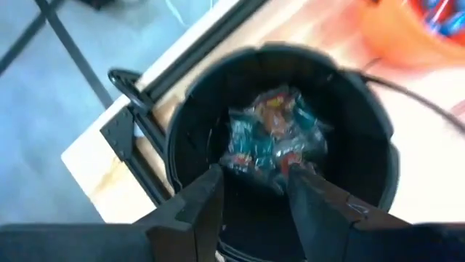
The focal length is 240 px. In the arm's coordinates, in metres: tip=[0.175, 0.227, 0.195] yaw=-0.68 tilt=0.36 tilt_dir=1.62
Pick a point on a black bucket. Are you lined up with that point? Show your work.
Black bucket: at (363, 116)
Where the gripper would land: (281, 136)
Offset right in the image: about 0.068 m
Offset up in the image: about 0.026 m
Image right, in the arm's axes = (cos(yaw), sin(yaw)) = (cos(-0.68), sin(-0.68)) = (0.778, -0.629)
Image up, in the arm's axes = (-sin(yaw), cos(yaw)) = (0.629, 0.778)
Move = offset right * image right + offset up * image up = 0.068 * (0.778, -0.629) + 0.026 * (0.629, 0.778) = (0.069, -0.023) m
Goal = tip + move = (0.175, 0.227) + (0.069, -0.023) = (0.244, 0.204) m
Distance to move = sqrt(0.069^2 + (-0.023)^2) = 0.073 m
Lined up (within 0.02 m)? 0.073 >= 0.02, so no
